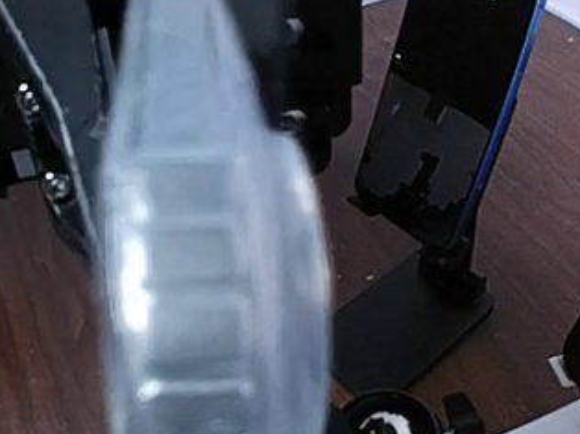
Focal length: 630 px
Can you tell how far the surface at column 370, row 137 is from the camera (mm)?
334 millimetres
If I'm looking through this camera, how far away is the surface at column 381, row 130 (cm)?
32.8 centimetres
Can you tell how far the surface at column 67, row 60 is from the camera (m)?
0.096 metres
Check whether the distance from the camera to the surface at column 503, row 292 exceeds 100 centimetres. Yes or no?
no
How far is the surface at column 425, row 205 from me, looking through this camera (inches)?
12.4 inches
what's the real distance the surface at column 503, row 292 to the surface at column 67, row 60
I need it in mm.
371 millimetres
